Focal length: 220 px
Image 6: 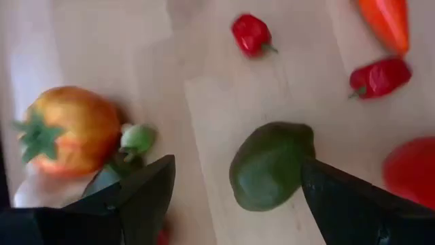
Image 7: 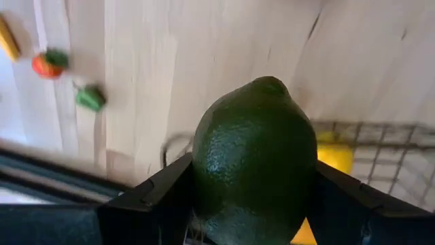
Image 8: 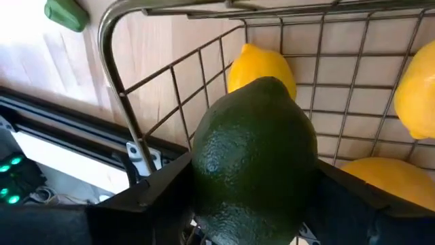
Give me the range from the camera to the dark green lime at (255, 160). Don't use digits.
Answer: seventy-three millimetres
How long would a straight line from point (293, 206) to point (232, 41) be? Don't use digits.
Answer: one hundred fifty-four millimetres
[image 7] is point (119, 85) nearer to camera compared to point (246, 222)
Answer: no
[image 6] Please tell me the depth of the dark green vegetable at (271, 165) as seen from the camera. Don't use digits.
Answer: one hundred fifty millimetres
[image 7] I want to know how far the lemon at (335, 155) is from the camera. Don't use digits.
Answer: two hundred thirty-seven millimetres
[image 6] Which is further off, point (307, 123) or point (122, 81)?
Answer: point (122, 81)
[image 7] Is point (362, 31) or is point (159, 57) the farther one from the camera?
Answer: point (159, 57)
